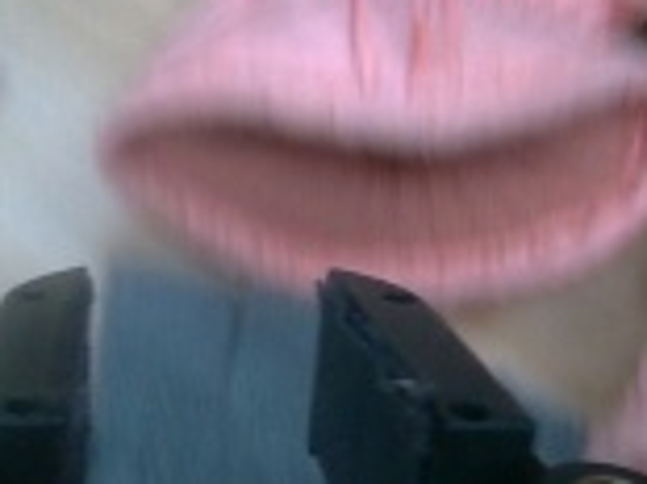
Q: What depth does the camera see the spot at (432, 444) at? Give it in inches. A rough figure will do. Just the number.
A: 3
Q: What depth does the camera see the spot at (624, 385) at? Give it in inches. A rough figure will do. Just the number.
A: 8
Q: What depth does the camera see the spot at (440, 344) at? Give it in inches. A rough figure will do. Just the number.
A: 4
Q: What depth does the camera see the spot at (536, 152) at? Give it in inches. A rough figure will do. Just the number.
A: 7
